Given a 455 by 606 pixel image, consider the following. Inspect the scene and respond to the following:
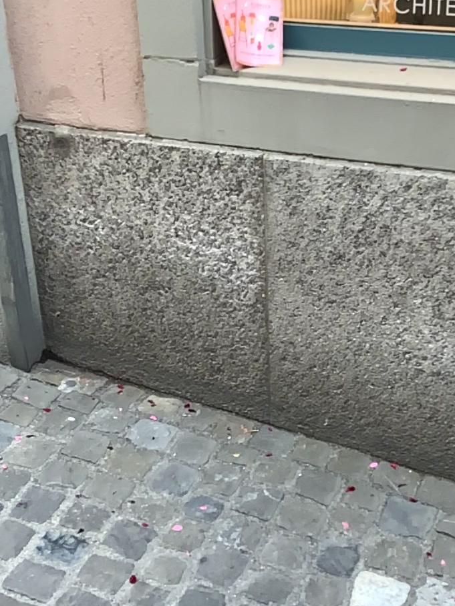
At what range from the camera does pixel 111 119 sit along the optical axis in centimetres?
233

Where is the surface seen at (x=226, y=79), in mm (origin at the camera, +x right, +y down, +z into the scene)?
(-3, -457, 2159)

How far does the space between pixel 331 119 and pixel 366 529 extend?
843mm

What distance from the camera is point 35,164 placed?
2.45 metres

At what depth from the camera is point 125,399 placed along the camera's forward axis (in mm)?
2557

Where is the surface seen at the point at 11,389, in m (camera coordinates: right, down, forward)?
(-0.52, 0.21, 2.57)

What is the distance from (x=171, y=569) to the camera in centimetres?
209

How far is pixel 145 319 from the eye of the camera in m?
2.51

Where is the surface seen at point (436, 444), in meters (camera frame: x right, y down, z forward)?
(0.45, 0.31, 2.31)

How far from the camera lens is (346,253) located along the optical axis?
221 cm

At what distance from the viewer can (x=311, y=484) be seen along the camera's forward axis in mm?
2309

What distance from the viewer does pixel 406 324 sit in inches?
87.3

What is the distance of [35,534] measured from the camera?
7.09ft
